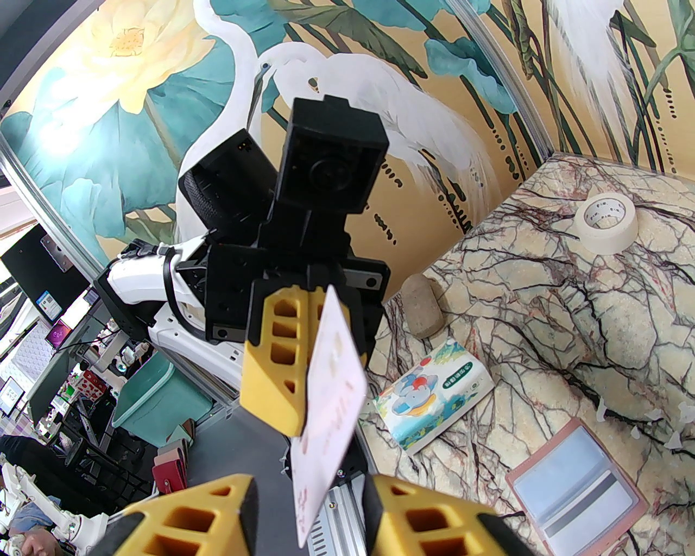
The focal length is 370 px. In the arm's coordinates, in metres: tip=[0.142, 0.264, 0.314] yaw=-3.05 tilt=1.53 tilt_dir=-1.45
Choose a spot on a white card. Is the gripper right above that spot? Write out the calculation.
White card: at (336, 383)
Where the gripper would land: (327, 465)
Gap right in the image ≈ 0.010 m
Gap up in the image ≈ 0.020 m
Image right, in the arm's axes = (cos(yaw), sin(yaw)) = (cos(-3.05), sin(-3.05)) = (-0.996, -0.091)
Image up, in the arm's axes = (-sin(yaw), cos(yaw)) = (0.091, -0.996)
Move = gap right × image right + gap up × image up = 0.010 × (-0.996, -0.091) + 0.020 × (0.091, -0.996) = (-0.008, -0.021) m
Target = tip + move = (0.142, 0.264) + (-0.008, -0.021) = (0.134, 0.243) m
Distance to move = √((-0.008)² + (-0.021)²) = 0.022 m
Lined up (within 0.02 m)? 0.022 ≥ 0.02, so no
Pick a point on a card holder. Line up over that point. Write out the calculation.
Card holder: at (575, 495)
Where the gripper would land: (327, 465)
Gap right in the image ≈ 0.078 m
Gap up in the image ≈ 0.037 m (measured in the arm's xy plane; from this camera angle, the point appears below the landing spot)
Image right, in the arm's axes = (cos(yaw), sin(yaw)) = (cos(-3.05), sin(-3.05)) = (-0.996, -0.091)
Image up, in the arm's axes = (-sin(yaw), cos(yaw)) = (0.091, -0.996)
Move = gap right × image right + gap up × image up = 0.078 × (-0.996, -0.091) + 0.037 × (0.091, -0.996) = (-0.074, -0.044) m
Target = tip + move = (0.142, 0.264) + (-0.074, -0.044) = (0.068, 0.220) m
Distance to move = √((-0.074)² + (-0.044)²) = 0.086 m
Lined up to begin with (within 0.02 m)? 0.086 ≥ 0.02, so no
